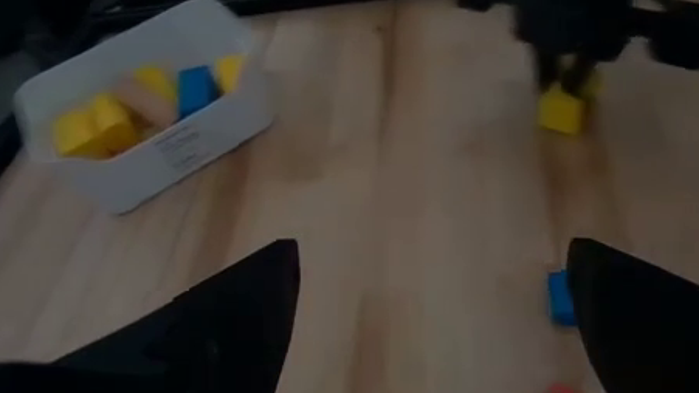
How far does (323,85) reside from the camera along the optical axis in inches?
19.93

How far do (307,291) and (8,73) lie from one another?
9.081ft

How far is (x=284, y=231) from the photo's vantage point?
0.404 meters

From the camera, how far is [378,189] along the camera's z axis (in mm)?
407

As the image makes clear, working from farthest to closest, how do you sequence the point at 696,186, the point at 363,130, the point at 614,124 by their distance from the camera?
the point at 363,130 > the point at 614,124 > the point at 696,186

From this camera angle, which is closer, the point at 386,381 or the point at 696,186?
the point at 386,381

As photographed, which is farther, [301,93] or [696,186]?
[301,93]

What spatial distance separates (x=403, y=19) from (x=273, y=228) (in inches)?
11.31

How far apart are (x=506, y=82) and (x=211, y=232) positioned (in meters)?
0.290

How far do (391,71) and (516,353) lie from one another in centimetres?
29.9

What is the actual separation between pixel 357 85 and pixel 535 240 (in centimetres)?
23.9

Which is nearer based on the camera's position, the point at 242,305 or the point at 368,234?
the point at 242,305

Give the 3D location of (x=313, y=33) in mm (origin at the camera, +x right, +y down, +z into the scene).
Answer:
(-40, -186, 568)

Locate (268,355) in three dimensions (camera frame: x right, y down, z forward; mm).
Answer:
(-14, 28, 91)

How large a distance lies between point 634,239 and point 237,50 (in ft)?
1.272

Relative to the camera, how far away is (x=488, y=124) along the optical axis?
42.1cm

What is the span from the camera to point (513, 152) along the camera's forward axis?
1.303 ft

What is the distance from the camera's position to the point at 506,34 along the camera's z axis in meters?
0.490

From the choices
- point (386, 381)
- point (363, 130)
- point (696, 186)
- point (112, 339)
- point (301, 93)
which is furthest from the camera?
point (301, 93)

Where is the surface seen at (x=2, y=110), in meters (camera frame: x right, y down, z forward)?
(-1.534, -0.384, 2.327)

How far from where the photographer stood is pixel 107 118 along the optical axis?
465mm

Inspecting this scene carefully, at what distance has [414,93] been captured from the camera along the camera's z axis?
0.468 metres

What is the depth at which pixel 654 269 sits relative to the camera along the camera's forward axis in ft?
0.277
